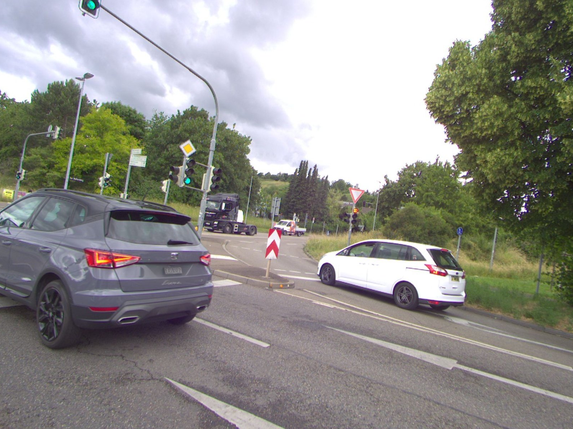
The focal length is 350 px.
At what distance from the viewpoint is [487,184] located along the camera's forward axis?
11771 mm

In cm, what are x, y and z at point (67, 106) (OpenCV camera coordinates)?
(-2924, -1384, 4839)

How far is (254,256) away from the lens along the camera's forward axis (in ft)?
53.3

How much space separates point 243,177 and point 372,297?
194ft

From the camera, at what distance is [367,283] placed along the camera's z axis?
31.3ft

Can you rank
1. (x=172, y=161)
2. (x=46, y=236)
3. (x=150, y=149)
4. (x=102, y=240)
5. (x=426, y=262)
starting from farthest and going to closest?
1. (x=150, y=149)
2. (x=172, y=161)
3. (x=426, y=262)
4. (x=46, y=236)
5. (x=102, y=240)

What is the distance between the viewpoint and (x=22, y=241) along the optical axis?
4.01 m

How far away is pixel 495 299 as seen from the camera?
10.6 m

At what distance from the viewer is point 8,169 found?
152 ft

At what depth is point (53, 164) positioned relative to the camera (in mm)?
48475

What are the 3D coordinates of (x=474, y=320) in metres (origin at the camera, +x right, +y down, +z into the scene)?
(4.65, 2.52, 8.54)

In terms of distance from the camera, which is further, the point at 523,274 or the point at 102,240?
the point at 523,274

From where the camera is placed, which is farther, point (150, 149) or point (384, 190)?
point (150, 149)

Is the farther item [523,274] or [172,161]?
[172,161]

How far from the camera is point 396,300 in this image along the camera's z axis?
32.3 feet

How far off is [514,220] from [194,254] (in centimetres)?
1174

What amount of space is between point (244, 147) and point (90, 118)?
23.1 m

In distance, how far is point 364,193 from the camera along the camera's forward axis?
1788cm

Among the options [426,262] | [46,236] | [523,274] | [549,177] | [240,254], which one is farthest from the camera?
[523,274]

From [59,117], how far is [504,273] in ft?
201

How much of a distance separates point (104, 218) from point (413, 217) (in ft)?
83.6

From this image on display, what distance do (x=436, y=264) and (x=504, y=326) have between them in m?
2.34

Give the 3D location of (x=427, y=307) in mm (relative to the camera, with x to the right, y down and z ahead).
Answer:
(3811, 2433, 9371)
